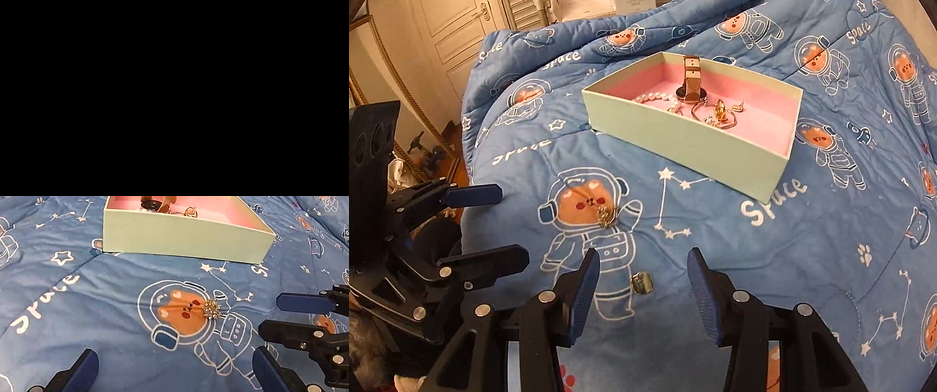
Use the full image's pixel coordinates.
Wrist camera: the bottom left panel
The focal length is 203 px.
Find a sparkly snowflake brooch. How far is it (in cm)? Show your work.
Location: (212, 309)
Edges: (209, 299), (214, 319)
Span in the image = sqrt((214 - 209)^2 + (319 - 299)^2) = 21 px
Physical span ≈ 1.9 cm
Depth = focal length * physical span / span in the image = 203 * 1.9 / 21 = 18.4 cm
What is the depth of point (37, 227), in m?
0.19
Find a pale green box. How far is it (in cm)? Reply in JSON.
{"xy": [183, 242], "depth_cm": 20.9}
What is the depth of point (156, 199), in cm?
30.1
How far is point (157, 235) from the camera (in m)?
0.20
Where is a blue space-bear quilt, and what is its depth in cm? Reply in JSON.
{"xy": [78, 301], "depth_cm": 14.4}
